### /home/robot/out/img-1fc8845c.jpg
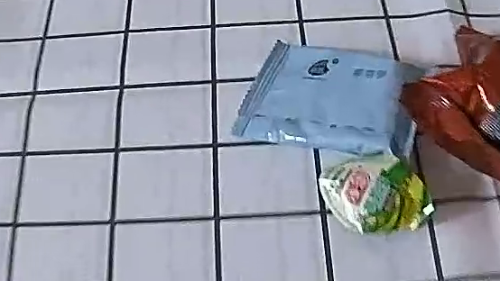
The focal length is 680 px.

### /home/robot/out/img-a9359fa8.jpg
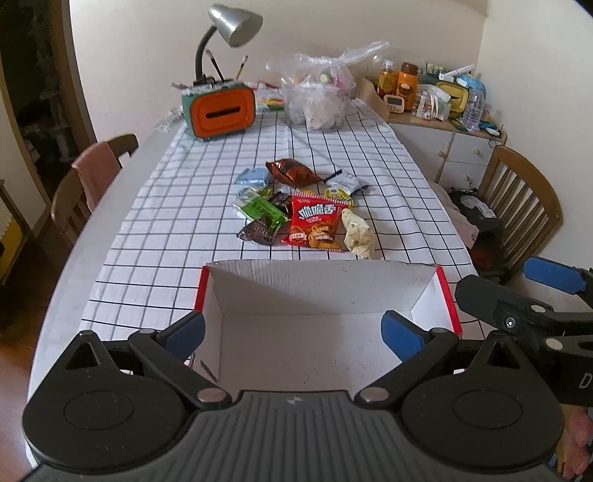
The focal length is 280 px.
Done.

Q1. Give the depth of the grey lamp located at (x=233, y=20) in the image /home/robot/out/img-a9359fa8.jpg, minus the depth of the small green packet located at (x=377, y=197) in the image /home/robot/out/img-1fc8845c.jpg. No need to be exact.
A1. 31 cm

